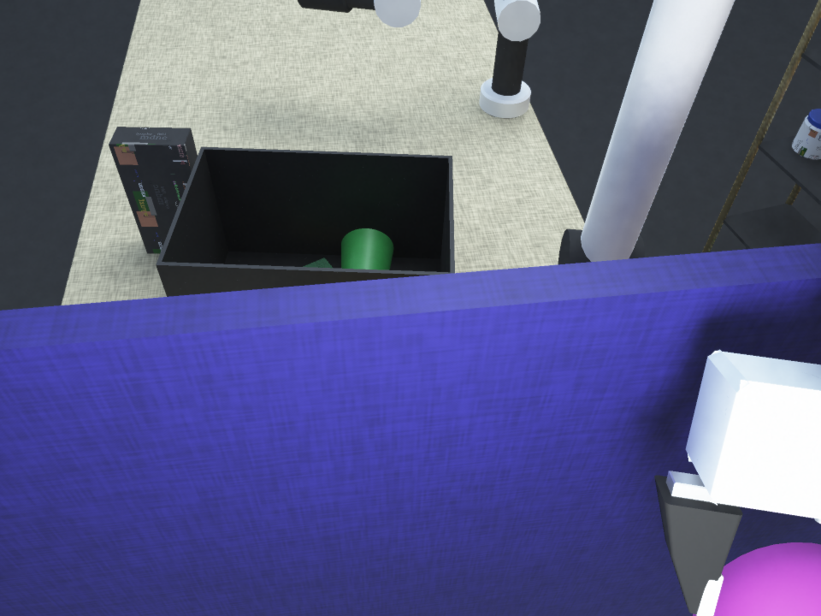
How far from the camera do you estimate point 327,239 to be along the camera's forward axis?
36.68 inches

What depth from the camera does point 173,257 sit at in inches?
28.95

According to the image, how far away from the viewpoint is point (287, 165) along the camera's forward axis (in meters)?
0.843

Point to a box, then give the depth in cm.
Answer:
(153,175), 85.2 cm

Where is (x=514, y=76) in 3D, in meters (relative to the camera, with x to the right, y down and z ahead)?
(0.171, -0.380, 1.146)

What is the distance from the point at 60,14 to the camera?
10.944ft

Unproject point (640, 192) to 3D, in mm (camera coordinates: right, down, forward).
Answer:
(200, -101, 608)

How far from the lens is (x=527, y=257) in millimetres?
963

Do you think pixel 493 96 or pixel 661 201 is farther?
pixel 661 201

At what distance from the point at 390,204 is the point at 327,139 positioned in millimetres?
312

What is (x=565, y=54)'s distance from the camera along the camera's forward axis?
319.4 centimetres

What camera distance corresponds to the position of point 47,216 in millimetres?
2377

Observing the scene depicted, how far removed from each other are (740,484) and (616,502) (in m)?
0.196

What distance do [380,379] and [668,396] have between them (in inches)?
5.84

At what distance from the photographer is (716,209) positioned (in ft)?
8.152

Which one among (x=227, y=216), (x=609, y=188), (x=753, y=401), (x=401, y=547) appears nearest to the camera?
(x=753, y=401)

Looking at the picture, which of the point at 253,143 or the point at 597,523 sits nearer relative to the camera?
the point at 597,523

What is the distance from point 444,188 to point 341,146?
0.323 metres
